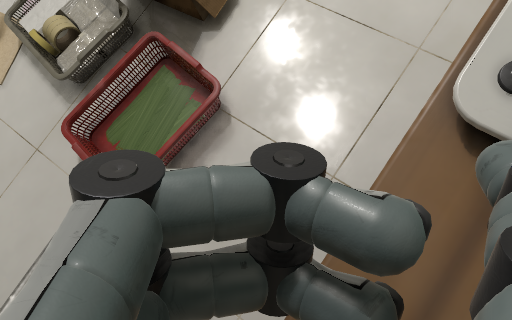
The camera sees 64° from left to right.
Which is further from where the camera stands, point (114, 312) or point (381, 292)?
point (381, 292)

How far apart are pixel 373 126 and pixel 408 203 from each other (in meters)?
0.975

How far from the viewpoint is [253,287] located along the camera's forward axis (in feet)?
0.296

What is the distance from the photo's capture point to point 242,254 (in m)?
0.093

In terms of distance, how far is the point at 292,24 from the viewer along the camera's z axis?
1154 mm

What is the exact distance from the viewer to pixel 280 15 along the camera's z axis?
1.173m

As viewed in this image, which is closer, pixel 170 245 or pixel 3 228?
pixel 170 245

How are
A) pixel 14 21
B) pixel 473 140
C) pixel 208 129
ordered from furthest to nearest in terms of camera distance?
1. pixel 14 21
2. pixel 208 129
3. pixel 473 140

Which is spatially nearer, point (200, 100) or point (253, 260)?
point (253, 260)

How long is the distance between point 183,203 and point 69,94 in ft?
4.419

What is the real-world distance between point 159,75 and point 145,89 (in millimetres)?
58

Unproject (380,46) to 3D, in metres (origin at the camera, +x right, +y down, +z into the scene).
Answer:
(0.326, -0.297, 1.069)

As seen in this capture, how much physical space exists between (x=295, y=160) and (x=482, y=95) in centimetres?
15.7

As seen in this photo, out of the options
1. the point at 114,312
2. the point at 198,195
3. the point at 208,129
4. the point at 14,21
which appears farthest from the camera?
the point at 14,21

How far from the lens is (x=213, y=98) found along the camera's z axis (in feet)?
3.379

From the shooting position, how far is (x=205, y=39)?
1212 mm

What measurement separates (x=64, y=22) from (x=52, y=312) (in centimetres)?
140.8

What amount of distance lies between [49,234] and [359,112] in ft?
2.983

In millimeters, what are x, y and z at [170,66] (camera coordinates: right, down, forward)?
(-253, -277, 1209)

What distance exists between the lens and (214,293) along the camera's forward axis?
8.9 cm

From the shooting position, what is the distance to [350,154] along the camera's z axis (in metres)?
1.003

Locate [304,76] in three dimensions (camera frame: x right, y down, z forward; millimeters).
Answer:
(130, -224, 1097)

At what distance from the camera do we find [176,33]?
124.6 centimetres
